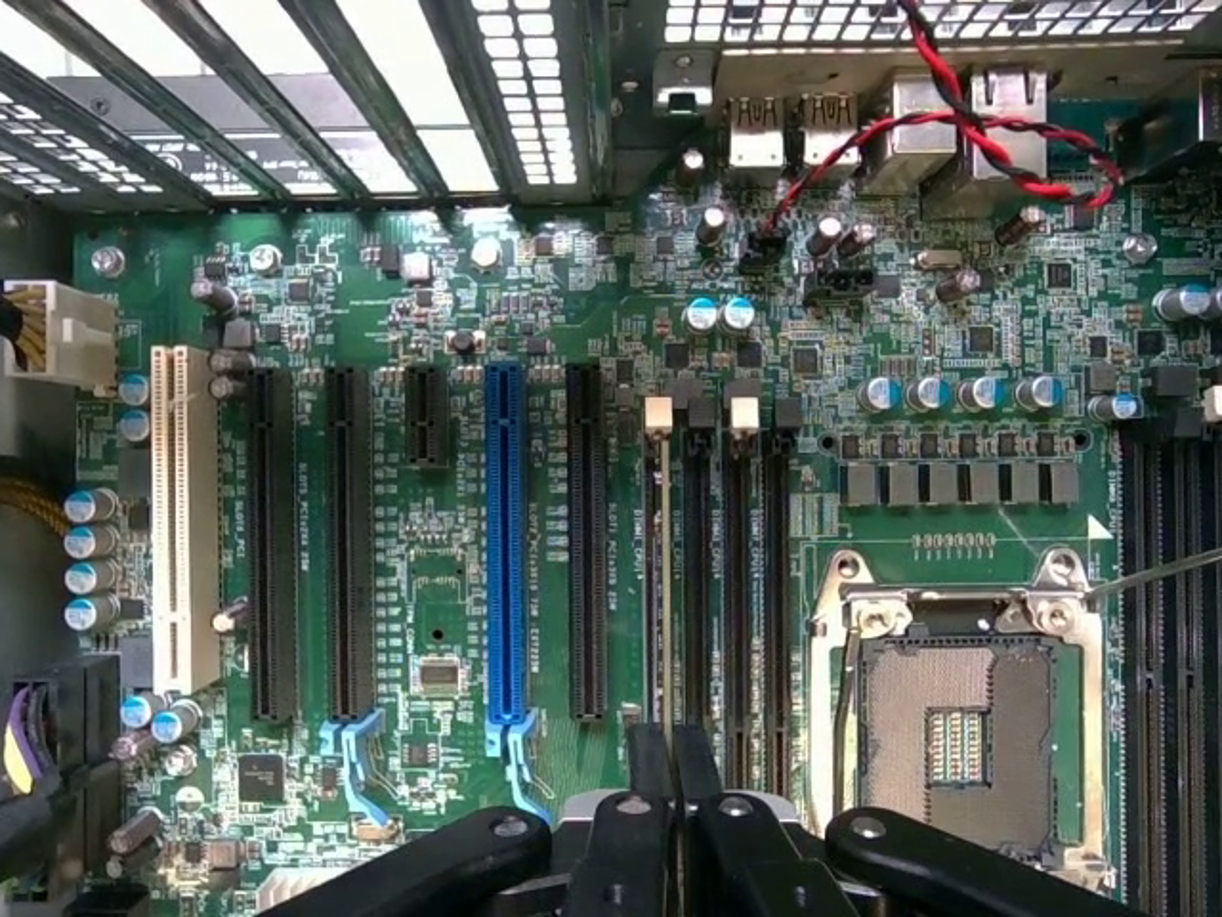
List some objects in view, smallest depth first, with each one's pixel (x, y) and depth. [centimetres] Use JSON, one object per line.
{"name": "white power connector", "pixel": [1213, 396], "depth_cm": 17.8}
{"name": "white power connector", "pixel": [81, 327], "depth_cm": 18.3}
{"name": "green motherboard", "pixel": [539, 488], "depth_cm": 19.7}

